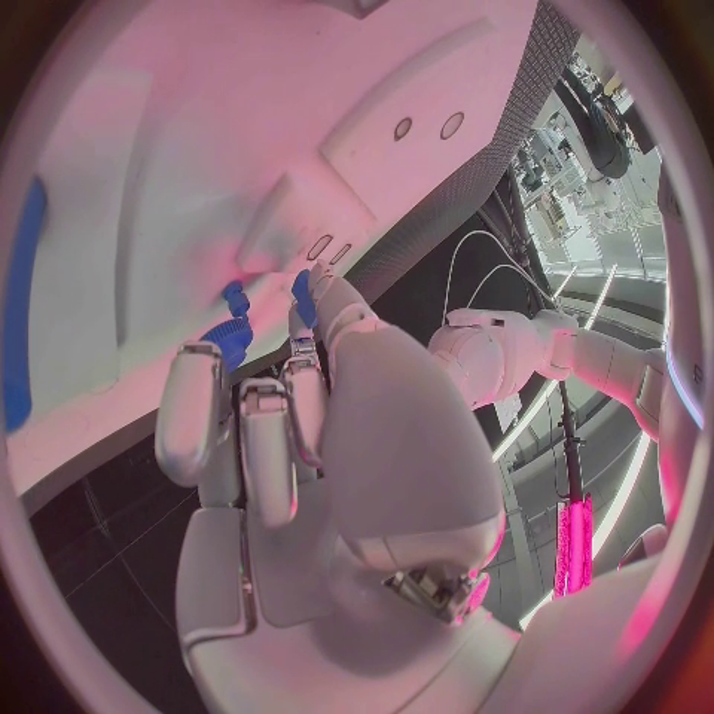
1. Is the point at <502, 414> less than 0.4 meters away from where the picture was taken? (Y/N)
N
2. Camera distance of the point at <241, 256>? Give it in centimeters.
around 9.8 centimeters
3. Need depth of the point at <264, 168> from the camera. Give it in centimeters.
around 6.6 centimeters
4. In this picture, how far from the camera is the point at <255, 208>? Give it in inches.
around 3.2 inches
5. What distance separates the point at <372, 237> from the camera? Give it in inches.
around 8.1 inches
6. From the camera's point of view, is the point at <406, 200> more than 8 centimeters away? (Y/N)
Y
